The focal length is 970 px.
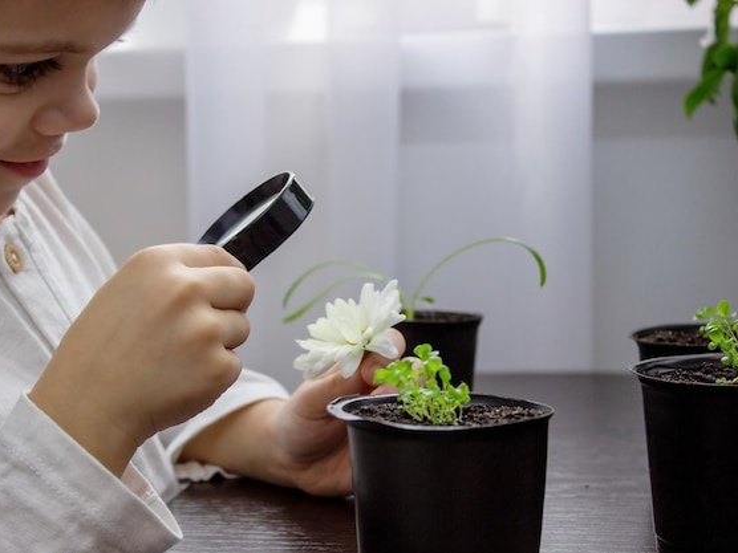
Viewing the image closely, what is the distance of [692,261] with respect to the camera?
124 centimetres

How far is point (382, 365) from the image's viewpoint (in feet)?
1.74

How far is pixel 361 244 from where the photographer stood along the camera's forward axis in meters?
1.19

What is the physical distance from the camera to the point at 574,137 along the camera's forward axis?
3.82ft

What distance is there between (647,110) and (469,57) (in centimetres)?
24

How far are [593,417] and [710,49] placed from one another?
1.61ft

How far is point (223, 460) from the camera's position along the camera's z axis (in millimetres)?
682

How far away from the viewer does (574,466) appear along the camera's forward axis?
61cm

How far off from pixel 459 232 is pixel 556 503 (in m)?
0.74

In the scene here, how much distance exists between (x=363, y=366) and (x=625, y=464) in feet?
0.64

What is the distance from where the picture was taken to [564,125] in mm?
1162

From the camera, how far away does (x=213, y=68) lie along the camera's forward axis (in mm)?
1193

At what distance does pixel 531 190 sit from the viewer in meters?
1.18

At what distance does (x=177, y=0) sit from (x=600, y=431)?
87 centimetres

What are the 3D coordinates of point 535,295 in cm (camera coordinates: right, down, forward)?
(20, 2, 119)

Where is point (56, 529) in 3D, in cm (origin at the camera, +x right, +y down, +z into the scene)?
(-13, 11, 42)

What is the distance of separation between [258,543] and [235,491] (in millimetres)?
142

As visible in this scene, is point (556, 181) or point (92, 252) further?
point (556, 181)

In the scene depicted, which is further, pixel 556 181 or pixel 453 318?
pixel 556 181

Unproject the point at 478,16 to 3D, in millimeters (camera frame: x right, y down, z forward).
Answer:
(138, -328, 1228)
